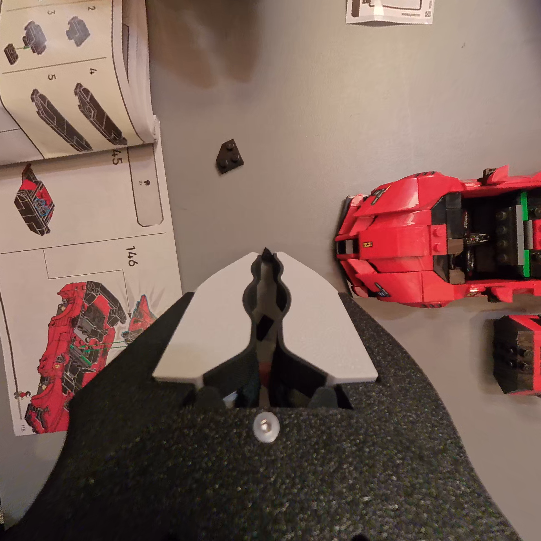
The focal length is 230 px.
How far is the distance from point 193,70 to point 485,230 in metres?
0.21

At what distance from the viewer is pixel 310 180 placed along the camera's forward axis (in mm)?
145

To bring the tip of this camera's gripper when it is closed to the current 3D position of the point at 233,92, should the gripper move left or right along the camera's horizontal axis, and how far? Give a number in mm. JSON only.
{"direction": "left", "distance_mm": 22}

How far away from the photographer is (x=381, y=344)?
2.90 inches

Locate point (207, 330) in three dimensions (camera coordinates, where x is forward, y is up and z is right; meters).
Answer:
(0.077, -0.021, -0.022)

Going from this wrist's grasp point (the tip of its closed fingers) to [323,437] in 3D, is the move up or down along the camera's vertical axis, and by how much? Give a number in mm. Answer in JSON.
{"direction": "down", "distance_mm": 44}

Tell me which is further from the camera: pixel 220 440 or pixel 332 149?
pixel 332 149

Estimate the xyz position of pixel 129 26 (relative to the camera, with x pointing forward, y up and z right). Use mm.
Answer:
(128, 138, -80)

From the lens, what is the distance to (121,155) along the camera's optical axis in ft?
0.47

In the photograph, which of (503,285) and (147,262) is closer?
(503,285)

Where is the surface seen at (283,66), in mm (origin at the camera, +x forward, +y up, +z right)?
(143, 128, 8)

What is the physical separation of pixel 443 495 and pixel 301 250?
0.12 metres

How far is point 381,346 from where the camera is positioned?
2.88 inches

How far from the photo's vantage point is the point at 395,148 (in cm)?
14.2

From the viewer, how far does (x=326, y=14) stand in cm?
14.1

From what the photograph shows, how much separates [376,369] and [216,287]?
66mm

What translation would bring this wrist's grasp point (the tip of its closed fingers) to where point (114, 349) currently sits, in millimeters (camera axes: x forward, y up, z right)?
(7, -61, -102)

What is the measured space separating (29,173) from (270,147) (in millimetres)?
156

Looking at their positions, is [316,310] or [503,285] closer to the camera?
[316,310]

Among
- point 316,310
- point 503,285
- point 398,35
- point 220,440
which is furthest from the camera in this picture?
point 398,35

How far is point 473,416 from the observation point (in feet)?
0.48

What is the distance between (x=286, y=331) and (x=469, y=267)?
0.11 meters

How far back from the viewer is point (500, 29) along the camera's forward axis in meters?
0.14

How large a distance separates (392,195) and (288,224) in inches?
2.35

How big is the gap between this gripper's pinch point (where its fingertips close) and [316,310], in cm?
6.6

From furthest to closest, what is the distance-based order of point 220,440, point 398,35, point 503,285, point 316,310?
point 398,35, point 503,285, point 316,310, point 220,440

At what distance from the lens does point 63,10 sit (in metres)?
0.12
